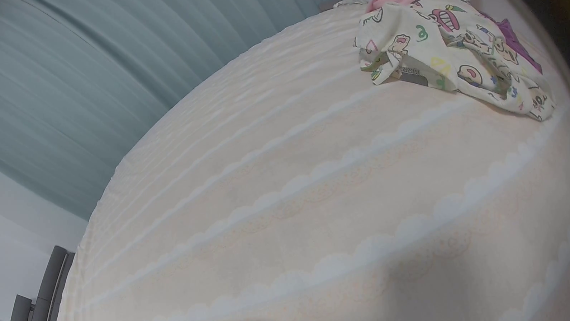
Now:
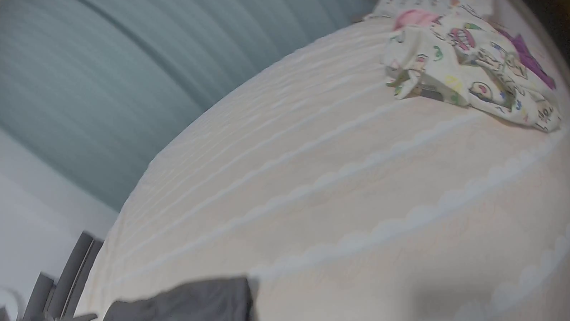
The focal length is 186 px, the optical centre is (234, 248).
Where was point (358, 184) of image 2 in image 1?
[336, 190]
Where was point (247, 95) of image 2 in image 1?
[211, 90]
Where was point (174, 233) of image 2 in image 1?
[136, 251]
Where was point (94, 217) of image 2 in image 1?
[65, 230]
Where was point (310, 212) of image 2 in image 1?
[279, 228]
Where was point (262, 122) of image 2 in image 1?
[225, 119]
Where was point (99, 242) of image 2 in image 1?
[72, 256]
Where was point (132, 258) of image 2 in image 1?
[99, 279]
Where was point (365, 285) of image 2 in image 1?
out of view
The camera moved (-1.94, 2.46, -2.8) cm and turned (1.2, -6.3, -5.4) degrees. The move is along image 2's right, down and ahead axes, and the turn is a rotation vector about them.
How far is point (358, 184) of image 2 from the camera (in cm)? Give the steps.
In image 1: (336, 190)
Lens distortion: too large to triangulate
Depth by eye ≈ 14.3 cm
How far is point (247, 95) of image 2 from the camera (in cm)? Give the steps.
In image 1: (211, 90)
Lens distortion: too large to triangulate
Depth by eye ≈ 56.1 cm
